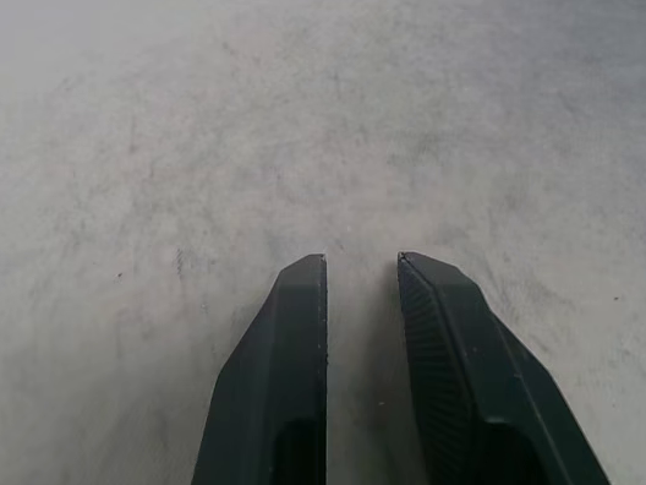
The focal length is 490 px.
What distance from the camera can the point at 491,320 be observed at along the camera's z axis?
77mm

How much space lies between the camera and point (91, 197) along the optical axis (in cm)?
11.5

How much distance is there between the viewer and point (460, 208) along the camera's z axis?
4.13 inches

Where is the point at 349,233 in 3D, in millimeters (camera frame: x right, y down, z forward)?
(6, -2, 103)

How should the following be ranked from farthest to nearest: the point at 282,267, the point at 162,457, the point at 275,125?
the point at 275,125 → the point at 282,267 → the point at 162,457

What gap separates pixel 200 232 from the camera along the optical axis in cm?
10.6

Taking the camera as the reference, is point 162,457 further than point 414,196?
No

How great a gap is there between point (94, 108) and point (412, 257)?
0.340 ft

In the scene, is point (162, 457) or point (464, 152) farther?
point (464, 152)

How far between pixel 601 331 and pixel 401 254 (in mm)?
37

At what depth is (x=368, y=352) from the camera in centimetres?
8.3

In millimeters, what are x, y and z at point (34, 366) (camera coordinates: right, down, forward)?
(-54, 23, 89)

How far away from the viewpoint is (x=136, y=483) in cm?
7.5

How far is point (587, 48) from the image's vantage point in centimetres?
13.5

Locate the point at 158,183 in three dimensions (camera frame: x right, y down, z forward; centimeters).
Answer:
(-4.0, -1.4, 11.6)

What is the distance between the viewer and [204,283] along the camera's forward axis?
0.10 m

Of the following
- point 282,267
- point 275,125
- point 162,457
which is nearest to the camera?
point 162,457

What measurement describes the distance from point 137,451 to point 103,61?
0.13 metres

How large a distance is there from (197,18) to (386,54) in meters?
0.07

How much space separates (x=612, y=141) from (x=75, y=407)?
12.6 centimetres

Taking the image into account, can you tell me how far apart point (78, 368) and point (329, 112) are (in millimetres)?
84

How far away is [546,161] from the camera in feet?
0.36

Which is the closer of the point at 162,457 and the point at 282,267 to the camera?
the point at 162,457
